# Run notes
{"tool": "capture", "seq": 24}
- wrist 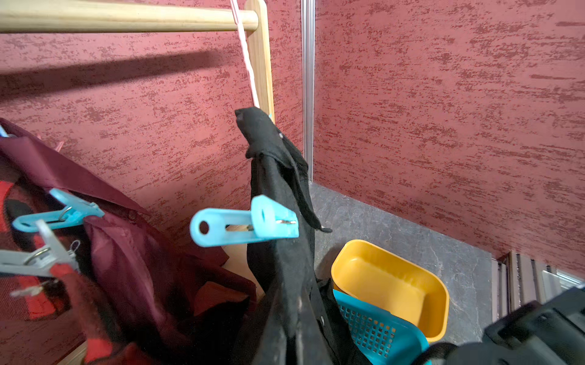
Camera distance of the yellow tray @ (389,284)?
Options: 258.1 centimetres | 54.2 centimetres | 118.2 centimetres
54.2 centimetres
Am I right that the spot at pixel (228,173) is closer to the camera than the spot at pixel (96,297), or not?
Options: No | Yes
No
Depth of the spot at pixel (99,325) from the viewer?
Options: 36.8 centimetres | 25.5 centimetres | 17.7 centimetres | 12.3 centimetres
12.3 centimetres
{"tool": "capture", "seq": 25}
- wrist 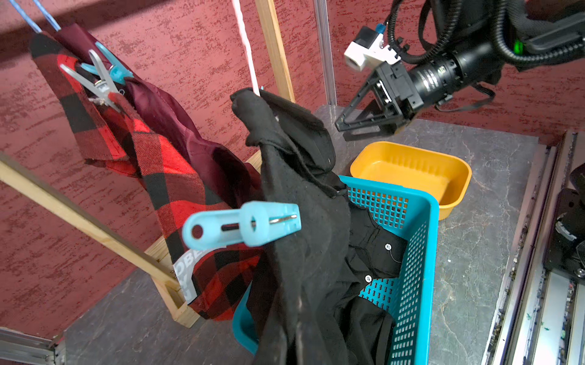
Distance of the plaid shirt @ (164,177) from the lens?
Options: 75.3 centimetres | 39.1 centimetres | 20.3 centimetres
20.3 centimetres
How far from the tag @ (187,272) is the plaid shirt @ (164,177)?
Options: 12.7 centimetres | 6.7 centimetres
12.7 centimetres
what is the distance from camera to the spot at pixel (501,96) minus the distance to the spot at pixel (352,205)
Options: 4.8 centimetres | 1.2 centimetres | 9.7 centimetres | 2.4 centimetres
9.7 centimetres
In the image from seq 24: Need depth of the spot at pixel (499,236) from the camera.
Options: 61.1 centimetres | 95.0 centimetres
61.1 centimetres
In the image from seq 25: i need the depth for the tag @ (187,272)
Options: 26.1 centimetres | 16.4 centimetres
26.1 centimetres
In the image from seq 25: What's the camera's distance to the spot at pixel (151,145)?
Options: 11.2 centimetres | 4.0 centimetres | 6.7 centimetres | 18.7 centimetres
18.7 centimetres
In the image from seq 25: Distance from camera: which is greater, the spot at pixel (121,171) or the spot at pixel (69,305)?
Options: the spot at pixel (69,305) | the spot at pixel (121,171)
the spot at pixel (69,305)
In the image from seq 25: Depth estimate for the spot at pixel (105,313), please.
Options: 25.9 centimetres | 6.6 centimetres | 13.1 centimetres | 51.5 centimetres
51.5 centimetres
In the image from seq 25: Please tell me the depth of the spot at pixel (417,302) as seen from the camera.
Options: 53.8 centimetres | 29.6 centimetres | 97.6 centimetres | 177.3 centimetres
29.6 centimetres
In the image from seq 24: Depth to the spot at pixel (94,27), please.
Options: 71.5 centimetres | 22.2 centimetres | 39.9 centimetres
22.2 centimetres
